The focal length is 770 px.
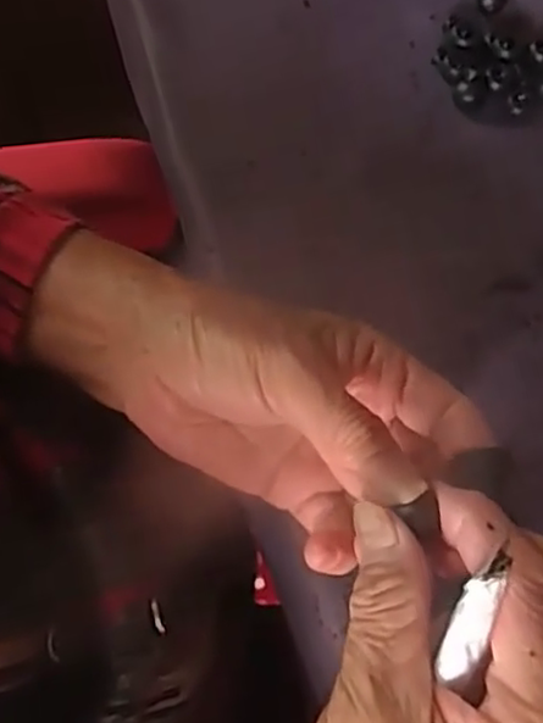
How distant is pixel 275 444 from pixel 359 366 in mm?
42

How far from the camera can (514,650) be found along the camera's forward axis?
0.19 metres

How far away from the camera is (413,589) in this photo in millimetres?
209

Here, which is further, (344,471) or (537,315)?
(537,315)

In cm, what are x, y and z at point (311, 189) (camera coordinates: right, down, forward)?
(1.8, -7.7, 34.0)

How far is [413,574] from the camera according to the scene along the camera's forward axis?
0.21m

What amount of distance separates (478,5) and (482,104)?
5.2 cm

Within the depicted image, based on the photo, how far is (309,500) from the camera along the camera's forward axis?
28.1cm

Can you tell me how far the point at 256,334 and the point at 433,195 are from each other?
13.5 cm

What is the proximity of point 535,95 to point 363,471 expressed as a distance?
21.1 cm

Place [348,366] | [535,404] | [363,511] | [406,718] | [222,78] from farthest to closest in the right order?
[222,78], [535,404], [348,366], [363,511], [406,718]

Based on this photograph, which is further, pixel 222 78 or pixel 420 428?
pixel 222 78

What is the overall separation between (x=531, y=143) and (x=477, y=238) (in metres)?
0.06

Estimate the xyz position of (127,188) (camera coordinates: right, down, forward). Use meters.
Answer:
(-0.073, -0.088, 0.390)

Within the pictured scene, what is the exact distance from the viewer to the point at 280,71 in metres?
0.36

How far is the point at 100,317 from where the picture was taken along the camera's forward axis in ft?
0.89

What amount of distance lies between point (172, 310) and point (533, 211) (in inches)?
6.80

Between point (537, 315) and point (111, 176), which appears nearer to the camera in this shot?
point (537, 315)

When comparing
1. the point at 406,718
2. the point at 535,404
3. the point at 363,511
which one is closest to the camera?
the point at 406,718

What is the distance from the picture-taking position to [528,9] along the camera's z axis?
0.36 metres

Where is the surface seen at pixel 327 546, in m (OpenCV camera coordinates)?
(0.018, 0.059, 0.251)

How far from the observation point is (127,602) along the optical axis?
0.30m

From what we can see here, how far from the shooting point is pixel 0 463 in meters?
0.30
